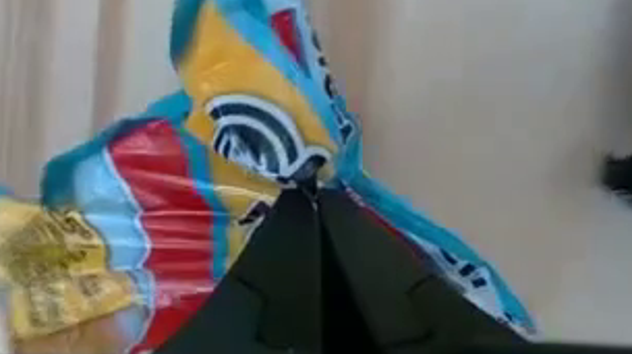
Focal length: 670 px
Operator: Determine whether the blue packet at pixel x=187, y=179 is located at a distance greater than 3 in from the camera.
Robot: Yes
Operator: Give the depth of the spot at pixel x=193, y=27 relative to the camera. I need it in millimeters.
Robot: ~108 mm
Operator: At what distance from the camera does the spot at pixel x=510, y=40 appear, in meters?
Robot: ~0.166 m
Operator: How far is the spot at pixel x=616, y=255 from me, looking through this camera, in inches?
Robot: ~6.7 in
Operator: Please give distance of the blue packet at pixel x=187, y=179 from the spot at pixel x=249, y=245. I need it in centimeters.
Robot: ~3.4 cm
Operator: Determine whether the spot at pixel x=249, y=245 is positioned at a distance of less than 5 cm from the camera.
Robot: No
